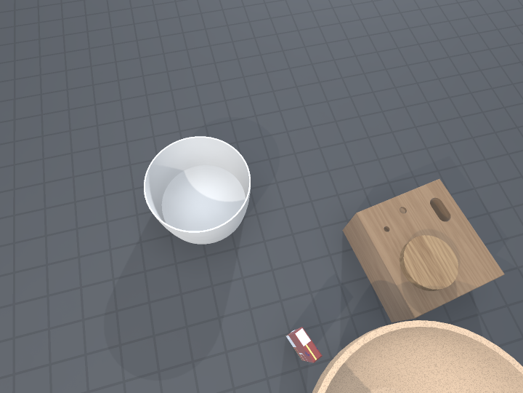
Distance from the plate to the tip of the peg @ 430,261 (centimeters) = 1.0
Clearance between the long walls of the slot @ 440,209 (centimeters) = 1.3
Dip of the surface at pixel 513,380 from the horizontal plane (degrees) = 85
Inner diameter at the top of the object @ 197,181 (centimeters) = 10.5
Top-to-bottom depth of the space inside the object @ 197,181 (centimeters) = 5.5
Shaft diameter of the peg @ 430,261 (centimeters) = 5.0
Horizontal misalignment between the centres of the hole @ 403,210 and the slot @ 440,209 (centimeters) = 3.8
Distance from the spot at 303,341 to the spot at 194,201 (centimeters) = 19.9
